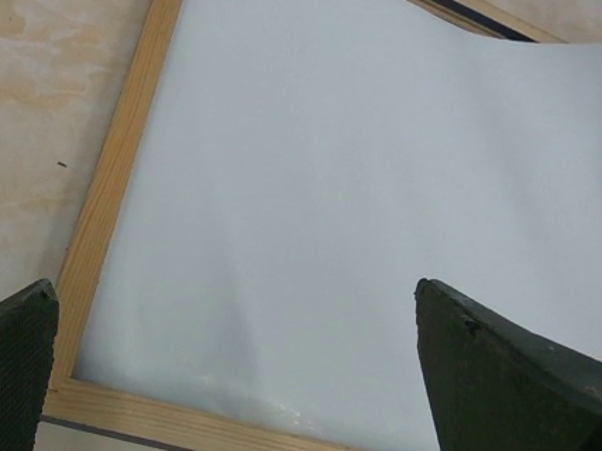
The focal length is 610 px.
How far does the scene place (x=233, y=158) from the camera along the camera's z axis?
1.034 ft

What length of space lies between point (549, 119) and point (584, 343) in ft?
0.54

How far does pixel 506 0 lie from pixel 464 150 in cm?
17.4

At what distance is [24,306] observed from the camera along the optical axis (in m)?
0.12

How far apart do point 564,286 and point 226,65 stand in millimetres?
244

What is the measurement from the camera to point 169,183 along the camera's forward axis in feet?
0.96

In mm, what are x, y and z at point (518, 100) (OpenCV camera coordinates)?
(152, -89, 447)

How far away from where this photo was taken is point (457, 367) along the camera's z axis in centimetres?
12.4

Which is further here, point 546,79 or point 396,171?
point 546,79

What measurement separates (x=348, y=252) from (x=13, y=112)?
18.0cm

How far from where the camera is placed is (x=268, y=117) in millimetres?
337

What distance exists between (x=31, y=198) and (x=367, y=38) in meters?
0.24

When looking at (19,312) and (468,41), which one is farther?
(468,41)

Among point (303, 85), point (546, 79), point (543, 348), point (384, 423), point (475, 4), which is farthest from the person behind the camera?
point (546, 79)

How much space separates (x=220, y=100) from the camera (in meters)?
0.33

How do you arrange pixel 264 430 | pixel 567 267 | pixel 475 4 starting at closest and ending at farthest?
1. pixel 264 430
2. pixel 567 267
3. pixel 475 4

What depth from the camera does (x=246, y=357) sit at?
27.5 cm

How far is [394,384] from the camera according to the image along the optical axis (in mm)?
305

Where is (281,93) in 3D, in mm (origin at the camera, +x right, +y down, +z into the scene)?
(-12, -75, 349)

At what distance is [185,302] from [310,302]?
64 mm

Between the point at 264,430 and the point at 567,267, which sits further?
the point at 567,267

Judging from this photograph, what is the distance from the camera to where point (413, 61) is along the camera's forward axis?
0.41 meters

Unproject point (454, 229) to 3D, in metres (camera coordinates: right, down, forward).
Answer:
(0.088, 0.002, 0.367)
